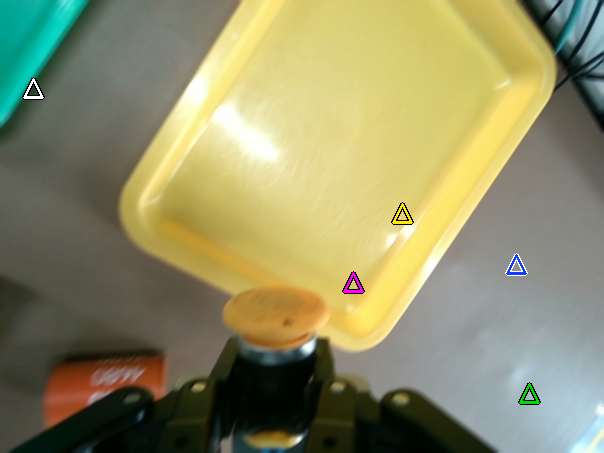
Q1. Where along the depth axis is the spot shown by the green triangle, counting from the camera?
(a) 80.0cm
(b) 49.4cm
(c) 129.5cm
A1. b

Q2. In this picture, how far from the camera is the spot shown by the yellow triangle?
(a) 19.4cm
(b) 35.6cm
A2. b

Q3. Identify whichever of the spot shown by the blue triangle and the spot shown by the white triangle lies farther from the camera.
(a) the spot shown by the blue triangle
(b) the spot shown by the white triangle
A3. a

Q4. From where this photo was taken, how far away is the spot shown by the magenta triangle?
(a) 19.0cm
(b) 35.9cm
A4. b

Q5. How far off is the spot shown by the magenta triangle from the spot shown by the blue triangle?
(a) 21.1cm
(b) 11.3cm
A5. a

